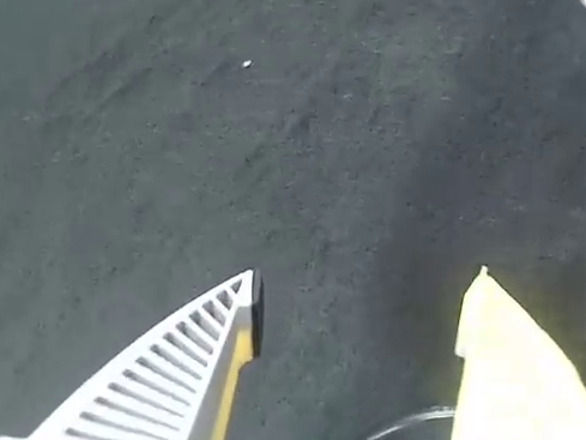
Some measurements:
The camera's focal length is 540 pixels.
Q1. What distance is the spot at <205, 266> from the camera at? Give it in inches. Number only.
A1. 7.7

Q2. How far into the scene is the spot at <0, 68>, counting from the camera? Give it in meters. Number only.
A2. 0.240

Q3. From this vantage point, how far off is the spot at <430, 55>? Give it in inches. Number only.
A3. 7.2

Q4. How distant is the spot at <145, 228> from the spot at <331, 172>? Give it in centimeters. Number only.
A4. 7.4

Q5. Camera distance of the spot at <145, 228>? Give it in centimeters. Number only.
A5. 20.4

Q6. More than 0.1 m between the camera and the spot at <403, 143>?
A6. yes

